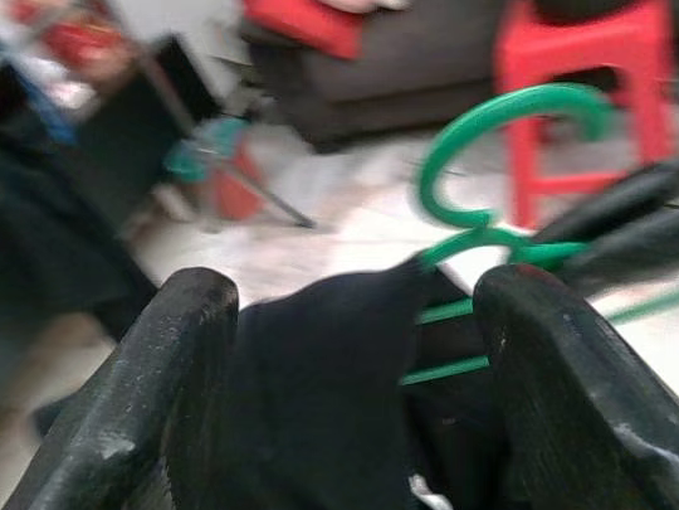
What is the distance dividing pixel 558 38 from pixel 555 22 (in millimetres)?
55

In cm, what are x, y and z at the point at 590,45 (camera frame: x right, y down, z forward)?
(44.7, -37.3, 91.0)

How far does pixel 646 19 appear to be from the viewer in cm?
88.5

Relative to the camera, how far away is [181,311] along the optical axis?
0.248ft

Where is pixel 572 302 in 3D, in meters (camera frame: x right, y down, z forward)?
(0.035, 0.007, 0.077)

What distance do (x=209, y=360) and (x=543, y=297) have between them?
52 millimetres

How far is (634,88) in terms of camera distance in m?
0.942

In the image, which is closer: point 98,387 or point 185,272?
point 98,387

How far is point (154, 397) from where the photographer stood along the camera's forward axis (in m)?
0.060

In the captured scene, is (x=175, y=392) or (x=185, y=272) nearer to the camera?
(x=175, y=392)

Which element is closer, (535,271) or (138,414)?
(138,414)

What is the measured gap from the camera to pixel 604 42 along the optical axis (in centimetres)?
90.2

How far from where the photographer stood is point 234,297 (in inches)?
3.94

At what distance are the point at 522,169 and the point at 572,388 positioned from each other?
1095 mm

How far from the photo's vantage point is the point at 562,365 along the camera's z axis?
0.067m

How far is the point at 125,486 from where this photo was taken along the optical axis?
56 millimetres

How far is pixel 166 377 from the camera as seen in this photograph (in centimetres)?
6.3

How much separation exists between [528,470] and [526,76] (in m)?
1.015

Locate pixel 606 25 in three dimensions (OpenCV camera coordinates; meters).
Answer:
(0.473, -0.406, 0.904)

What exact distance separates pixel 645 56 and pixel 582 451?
1.050m

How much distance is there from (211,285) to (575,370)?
5.9cm
